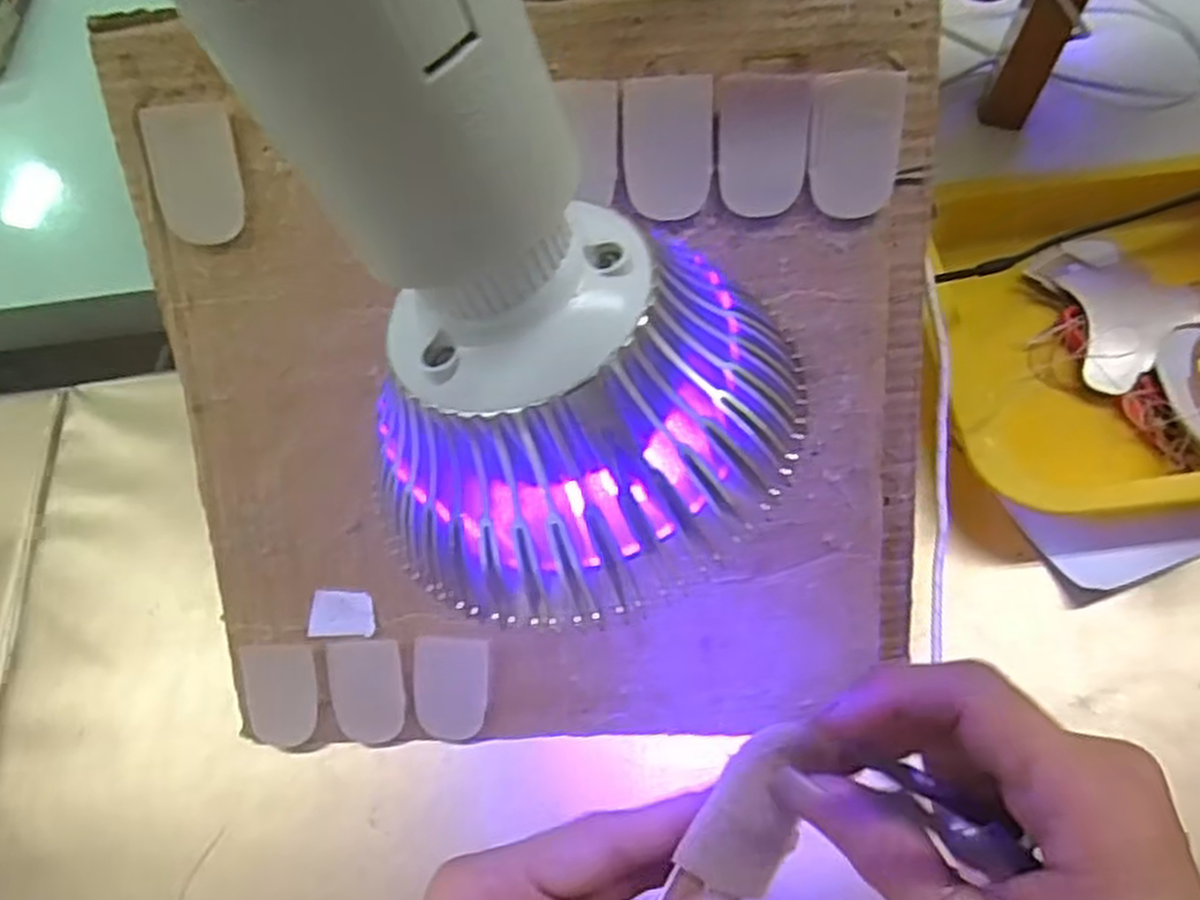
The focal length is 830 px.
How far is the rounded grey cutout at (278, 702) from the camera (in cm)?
37.6
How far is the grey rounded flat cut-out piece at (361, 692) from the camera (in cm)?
37.5
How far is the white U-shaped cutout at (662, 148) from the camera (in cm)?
31.2
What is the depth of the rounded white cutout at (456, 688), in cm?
37.0
